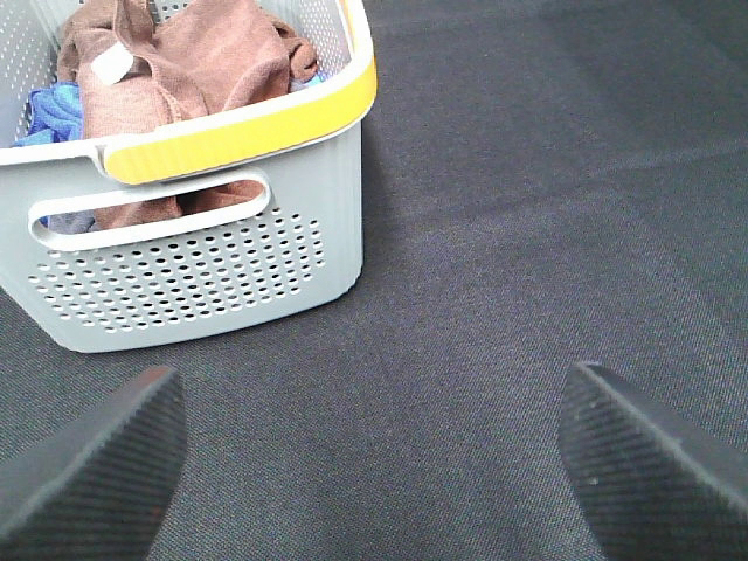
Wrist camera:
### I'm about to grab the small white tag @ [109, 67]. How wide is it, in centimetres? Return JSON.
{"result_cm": 3.3}

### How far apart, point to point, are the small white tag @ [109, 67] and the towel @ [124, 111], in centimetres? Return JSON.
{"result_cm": 5.5}

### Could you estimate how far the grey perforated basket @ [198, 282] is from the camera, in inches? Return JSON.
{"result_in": 14.5}

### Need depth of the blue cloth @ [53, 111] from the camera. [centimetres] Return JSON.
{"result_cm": 47.0}

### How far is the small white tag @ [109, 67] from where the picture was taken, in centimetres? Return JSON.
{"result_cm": 47.4}

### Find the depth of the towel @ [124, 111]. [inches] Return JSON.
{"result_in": 17.6}

